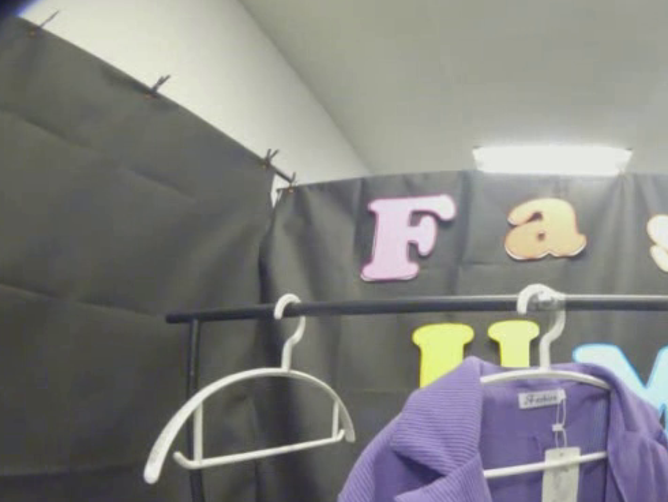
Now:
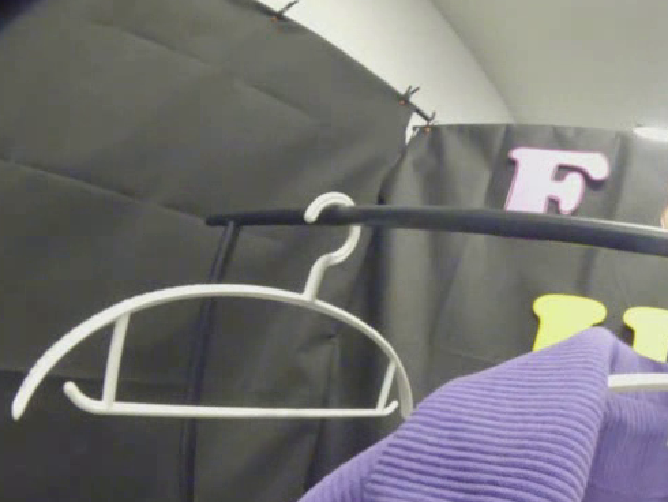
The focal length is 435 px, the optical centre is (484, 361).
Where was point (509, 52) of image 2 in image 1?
[350, 96]
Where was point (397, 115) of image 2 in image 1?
[261, 180]
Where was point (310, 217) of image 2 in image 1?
[277, 315]
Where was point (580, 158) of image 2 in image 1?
[429, 202]
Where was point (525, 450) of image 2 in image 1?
[456, 413]
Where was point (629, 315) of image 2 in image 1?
[492, 331]
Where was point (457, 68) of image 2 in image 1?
[308, 120]
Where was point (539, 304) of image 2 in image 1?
[418, 336]
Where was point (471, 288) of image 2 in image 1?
[357, 335]
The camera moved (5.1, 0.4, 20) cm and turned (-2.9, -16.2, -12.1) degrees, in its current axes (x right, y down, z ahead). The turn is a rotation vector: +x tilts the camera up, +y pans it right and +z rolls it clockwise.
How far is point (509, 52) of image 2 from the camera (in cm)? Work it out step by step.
Same point in image 1: (350, 96)
Lens distortion: too large to triangulate
Depth by eye ≈ 196.3 cm
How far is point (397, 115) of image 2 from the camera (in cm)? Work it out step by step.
Same point in image 1: (261, 180)
Lens distortion: too large to triangulate
Depth by eye ≈ 119.6 cm
